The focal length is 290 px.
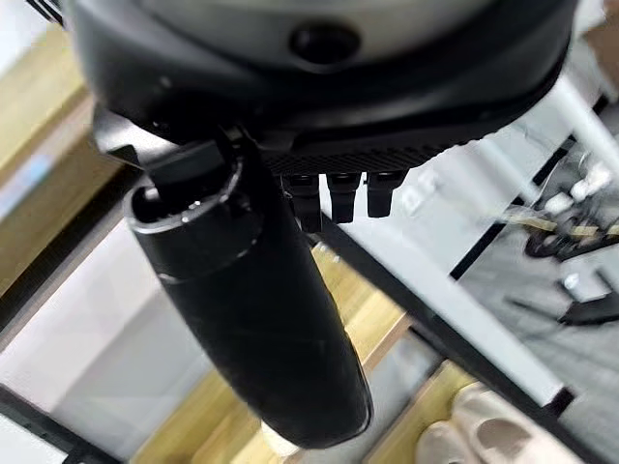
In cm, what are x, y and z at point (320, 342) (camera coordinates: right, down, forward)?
(0.3, 2.8, 8.1)

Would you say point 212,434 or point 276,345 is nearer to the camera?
point 276,345

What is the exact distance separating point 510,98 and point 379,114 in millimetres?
22

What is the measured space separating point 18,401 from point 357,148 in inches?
31.41

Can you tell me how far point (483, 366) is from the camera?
299 millimetres

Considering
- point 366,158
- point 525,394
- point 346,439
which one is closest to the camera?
point 366,158

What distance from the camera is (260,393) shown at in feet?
0.270

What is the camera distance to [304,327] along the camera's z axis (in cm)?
7.6

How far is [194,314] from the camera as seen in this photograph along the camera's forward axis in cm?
6.6

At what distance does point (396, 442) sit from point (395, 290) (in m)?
0.497

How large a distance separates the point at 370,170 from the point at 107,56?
0.197ft

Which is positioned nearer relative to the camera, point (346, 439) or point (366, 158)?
point (366, 158)

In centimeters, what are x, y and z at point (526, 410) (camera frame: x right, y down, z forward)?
(23.2, 18.2, 31.1)

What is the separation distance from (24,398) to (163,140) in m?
0.772

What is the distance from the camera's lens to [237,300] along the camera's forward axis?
66 millimetres

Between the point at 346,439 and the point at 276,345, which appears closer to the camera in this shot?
the point at 276,345

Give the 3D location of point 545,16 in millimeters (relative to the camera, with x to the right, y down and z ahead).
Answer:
(34, -33, 42)

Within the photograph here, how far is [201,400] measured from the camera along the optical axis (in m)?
0.531

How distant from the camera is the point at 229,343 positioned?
71 millimetres

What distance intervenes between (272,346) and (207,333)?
0.054ft

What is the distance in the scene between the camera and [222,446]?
49.5 cm

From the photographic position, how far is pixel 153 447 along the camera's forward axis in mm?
532

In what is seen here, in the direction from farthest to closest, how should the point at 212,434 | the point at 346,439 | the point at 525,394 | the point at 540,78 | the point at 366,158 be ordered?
the point at 212,434 → the point at 525,394 → the point at 346,439 → the point at 366,158 → the point at 540,78
